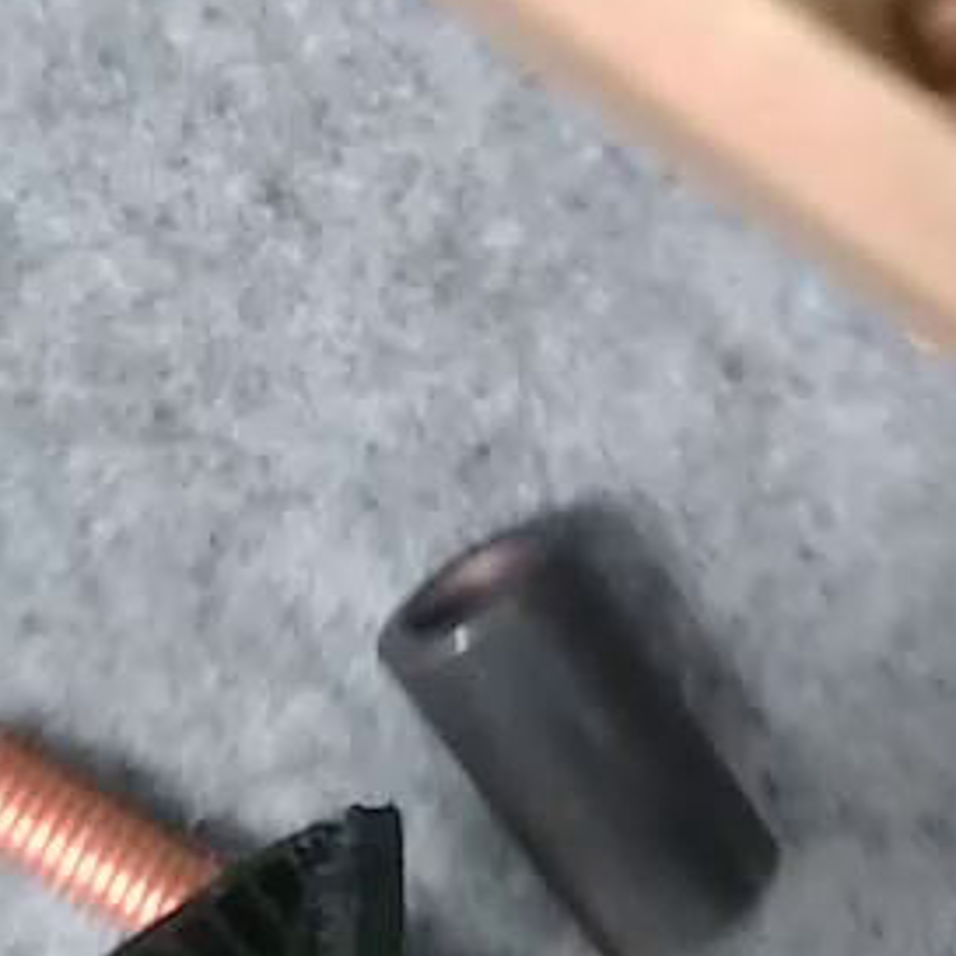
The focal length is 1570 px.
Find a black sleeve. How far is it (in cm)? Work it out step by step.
Pixel: (583, 733)
Edges: (464, 556), (696, 947)
Size in pixels = √((696 - 464)² + (947 - 556)²) = 455 px
Physical size ≈ 3.7 cm
Depth = focal length × physical size / size in pixels = 1570 × 3.7 / 455 = 12.8 cm
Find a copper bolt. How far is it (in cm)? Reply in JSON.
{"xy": [75, 831], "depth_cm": 13.0}
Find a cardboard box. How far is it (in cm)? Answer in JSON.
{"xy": [877, 141], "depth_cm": 5.9}
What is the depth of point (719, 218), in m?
0.126
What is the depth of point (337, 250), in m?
0.125
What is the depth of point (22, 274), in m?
0.123
